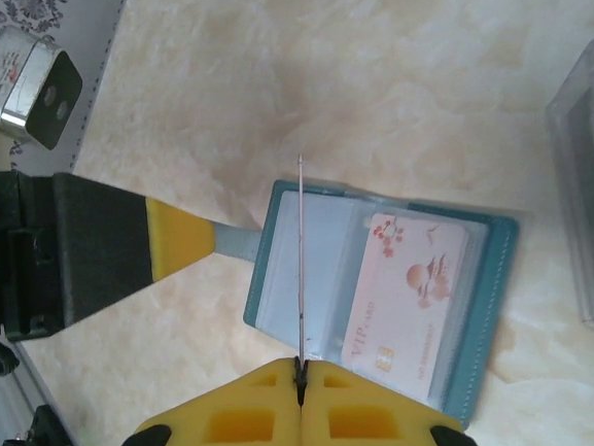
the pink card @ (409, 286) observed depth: 8.1 in
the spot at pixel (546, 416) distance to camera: 6.8 in
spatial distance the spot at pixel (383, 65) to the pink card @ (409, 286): 5.6 in
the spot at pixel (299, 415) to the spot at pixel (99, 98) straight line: 21.4 in
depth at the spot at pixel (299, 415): 2.6 in
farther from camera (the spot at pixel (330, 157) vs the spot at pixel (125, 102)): The spot at pixel (125, 102)
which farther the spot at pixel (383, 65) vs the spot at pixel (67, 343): The spot at pixel (67, 343)
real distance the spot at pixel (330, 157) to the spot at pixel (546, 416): 7.2 in
